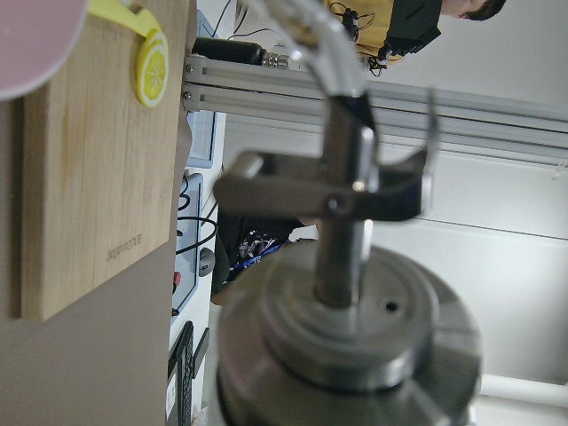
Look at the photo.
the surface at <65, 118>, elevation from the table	1.5 centimeters
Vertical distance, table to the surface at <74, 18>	12.4 centimeters
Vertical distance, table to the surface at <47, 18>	12.1 centimeters
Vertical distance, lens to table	18.7 centimeters
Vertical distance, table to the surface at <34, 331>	0.0 centimeters
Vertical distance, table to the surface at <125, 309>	0.0 centimeters
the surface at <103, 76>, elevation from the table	1.5 centimeters
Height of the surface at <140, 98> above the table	1.9 centimeters
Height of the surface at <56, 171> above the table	1.6 centimeters
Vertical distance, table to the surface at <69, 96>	1.5 centimeters
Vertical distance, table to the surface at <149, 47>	2.5 centimeters
